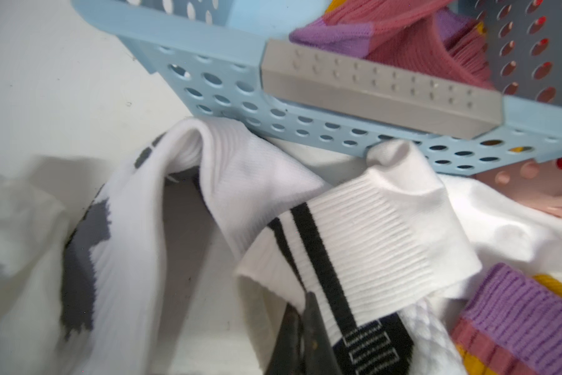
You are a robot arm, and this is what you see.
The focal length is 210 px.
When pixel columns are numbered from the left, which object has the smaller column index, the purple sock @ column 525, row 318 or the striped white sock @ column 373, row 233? The striped white sock
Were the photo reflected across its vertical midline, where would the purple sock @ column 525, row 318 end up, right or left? Left
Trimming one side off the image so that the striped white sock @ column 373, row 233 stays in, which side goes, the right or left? Left
